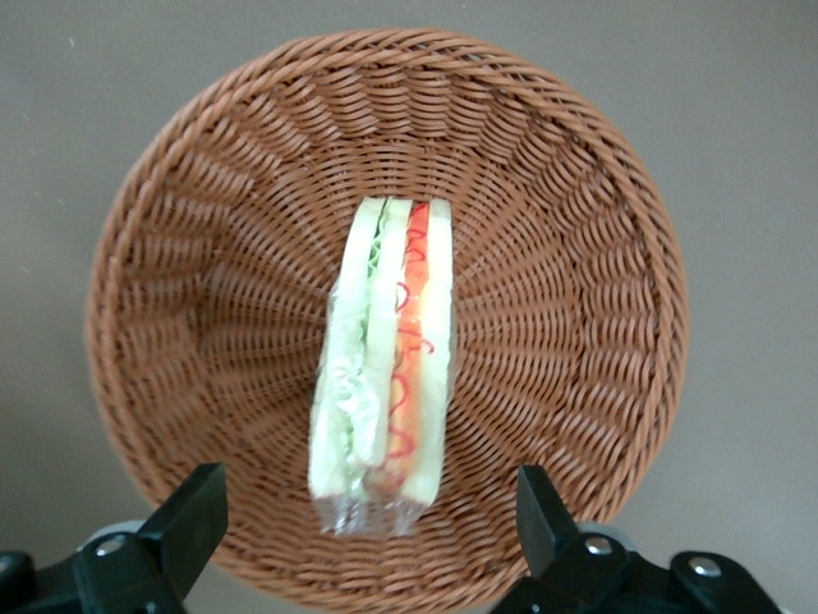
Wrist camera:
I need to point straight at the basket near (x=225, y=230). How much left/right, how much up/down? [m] 0.089 m left, then 0.079 m up.
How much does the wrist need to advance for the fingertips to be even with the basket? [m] Approximately 0.121 m.
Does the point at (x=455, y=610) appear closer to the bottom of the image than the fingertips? Yes.
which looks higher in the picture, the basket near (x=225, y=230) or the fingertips The basket near (x=225, y=230).
